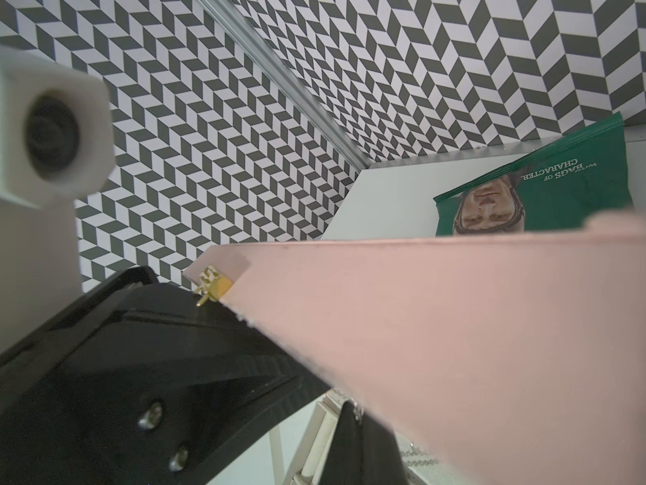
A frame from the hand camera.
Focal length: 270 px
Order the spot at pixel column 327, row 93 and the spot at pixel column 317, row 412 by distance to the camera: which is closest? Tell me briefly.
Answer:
Should be the spot at pixel column 317, row 412.
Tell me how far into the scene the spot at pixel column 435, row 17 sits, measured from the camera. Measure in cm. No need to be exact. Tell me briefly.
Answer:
28 cm from the camera.
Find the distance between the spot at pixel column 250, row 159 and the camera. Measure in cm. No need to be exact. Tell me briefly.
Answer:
The spot at pixel column 250, row 159 sits about 58 cm away.
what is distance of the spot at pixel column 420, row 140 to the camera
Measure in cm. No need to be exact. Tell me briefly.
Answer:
Approximately 46 cm.
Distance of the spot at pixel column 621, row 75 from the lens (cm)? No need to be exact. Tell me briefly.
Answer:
The depth is 22 cm.
